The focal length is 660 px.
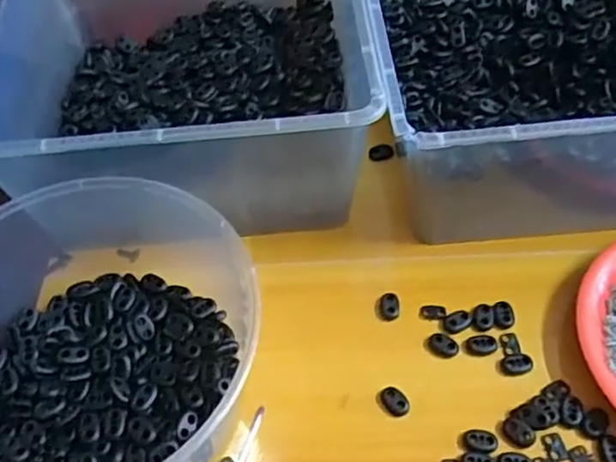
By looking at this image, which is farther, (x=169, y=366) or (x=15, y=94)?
(x=15, y=94)

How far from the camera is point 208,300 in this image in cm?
50.1

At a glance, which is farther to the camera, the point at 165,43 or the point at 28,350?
the point at 165,43

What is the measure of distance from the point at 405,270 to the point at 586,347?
5.77 inches

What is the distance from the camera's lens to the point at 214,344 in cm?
47.7

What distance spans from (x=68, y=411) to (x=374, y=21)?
1.160 feet

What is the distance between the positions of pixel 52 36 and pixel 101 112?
0.344ft

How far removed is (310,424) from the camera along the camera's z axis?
45.4cm

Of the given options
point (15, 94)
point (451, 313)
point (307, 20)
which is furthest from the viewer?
point (307, 20)

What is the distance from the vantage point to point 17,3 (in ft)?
1.850

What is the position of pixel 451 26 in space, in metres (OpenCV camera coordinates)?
(0.129, -0.183, 0.587)

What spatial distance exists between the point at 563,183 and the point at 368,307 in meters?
0.187

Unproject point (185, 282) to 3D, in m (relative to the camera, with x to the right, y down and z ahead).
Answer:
(-0.096, 0.040, 0.516)

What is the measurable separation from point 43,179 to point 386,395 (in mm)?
295

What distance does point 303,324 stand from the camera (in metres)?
0.495

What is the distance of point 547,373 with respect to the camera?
0.459 m

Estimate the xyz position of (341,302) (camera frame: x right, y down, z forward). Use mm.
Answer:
(26, 56, 508)

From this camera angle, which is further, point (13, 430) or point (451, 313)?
point (451, 313)

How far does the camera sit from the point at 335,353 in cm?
48.1

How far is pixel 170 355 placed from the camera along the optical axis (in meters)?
0.472

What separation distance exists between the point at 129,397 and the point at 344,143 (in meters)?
0.247

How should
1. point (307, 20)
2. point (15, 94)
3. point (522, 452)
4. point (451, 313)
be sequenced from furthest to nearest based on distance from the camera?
1. point (307, 20)
2. point (15, 94)
3. point (451, 313)
4. point (522, 452)

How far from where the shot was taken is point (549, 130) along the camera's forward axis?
41.2cm
